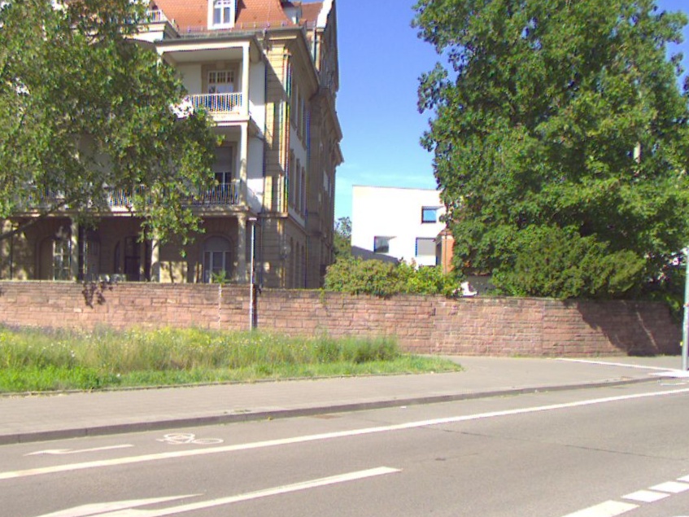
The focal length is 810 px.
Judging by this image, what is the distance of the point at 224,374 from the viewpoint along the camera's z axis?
16.3 m

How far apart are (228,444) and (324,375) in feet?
28.7

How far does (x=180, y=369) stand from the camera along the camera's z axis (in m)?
16.6

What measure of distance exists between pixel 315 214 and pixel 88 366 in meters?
40.4

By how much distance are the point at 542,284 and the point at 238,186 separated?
1621 cm

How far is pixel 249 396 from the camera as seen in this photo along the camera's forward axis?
13948 mm

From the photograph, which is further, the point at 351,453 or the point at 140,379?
the point at 140,379

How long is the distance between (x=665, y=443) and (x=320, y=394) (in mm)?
5729

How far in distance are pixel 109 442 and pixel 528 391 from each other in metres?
12.0

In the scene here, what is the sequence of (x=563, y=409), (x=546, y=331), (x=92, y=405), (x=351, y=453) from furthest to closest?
(x=546, y=331), (x=563, y=409), (x=92, y=405), (x=351, y=453)

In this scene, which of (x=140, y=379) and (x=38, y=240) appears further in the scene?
(x=38, y=240)

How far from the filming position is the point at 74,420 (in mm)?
10144

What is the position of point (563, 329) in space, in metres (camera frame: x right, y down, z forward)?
(8.47, 2.79, 34.68)

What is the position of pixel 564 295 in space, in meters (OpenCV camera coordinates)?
(8.44, 1.49, 34.62)

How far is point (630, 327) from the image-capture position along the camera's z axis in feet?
123

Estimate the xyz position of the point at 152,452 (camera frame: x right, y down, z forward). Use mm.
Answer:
(-2140, 2097, 8796)

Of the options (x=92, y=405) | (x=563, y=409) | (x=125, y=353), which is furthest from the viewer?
(x=125, y=353)

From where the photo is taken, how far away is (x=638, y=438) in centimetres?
1173

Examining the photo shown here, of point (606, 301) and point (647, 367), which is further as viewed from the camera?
point (606, 301)

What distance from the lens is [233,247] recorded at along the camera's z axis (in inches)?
1689

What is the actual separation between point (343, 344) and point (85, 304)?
1258 centimetres

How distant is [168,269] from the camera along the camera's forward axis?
1684 inches

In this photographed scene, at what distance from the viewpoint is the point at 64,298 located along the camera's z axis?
29839 mm
